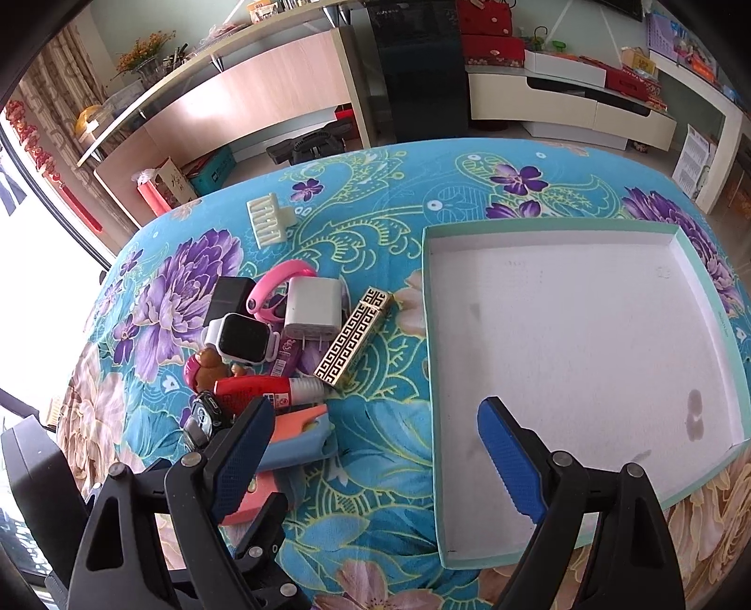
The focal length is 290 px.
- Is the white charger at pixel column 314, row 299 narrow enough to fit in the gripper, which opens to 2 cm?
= No.
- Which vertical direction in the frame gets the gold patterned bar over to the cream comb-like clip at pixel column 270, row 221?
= up
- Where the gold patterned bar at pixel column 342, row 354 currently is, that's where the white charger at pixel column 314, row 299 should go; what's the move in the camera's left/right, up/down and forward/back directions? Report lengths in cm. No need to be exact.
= 2 right / 4 down / 1 back
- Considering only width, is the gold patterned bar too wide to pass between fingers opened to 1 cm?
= Yes.
